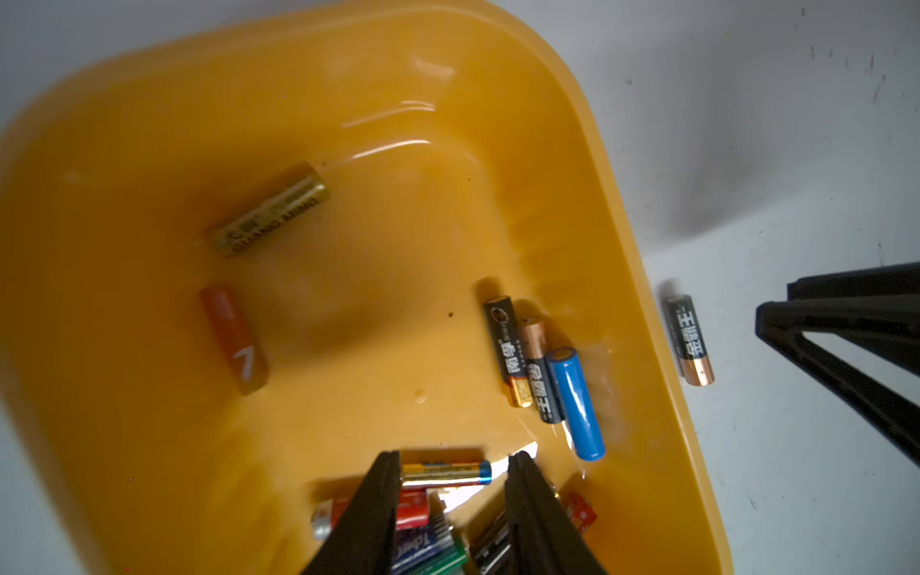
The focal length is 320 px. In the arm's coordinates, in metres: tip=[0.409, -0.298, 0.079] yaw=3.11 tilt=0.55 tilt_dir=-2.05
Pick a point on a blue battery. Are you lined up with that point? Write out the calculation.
Blue battery: pixel (563, 360)
Where the gripper would land: (422, 397)
Gap right in the picture: about 0.060 m
Gap up in the picture: about 0.019 m
Picture right, in the arm's axes = (cos(yaw), sin(yaw)) = (cos(3.11), sin(3.11)) = (-1.000, 0.032)
Picture up, in the arm's axes = (-sin(yaw), cos(yaw)) = (-0.032, -1.000)
Move = gap right * picture right + gap up * picture up = 0.060 * (-1.000, 0.032) + 0.019 * (-0.032, -1.000) = (-0.061, -0.017) m
Target = tip + move = (0.409, -0.298) + (-0.061, -0.017) = (0.348, -0.315) m
Length of the move = sqrt((-0.061)^2 + (-0.017)^2) = 0.063 m
Lined up (within 0.02 m)? 0.063 >= 0.02, so no
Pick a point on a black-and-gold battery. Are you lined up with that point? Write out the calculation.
Black-and-gold battery: pixel (678, 304)
Where the gripper would land: (422, 397)
Gap right in the picture: about 0.144 m
Gap up in the picture: about 0.041 m
Picture right, in the arm's axes = (cos(yaw), sin(yaw)) = (cos(3.11), sin(3.11)) = (-1.000, 0.032)
Picture up, in the arm's axes = (-sin(yaw), cos(yaw)) = (-0.032, -1.000)
Move = gap right * picture right + gap up * picture up = 0.144 * (-1.000, 0.032) + 0.041 * (-0.032, -1.000) = (-0.145, -0.036) m
Target = tip + move = (0.409, -0.298) + (-0.145, -0.036) = (0.264, -0.334) m
Length of the move = sqrt((-0.145)^2 + (-0.036)^2) = 0.149 m
Lined up (within 0.02 m)? 0.149 >= 0.02, so no
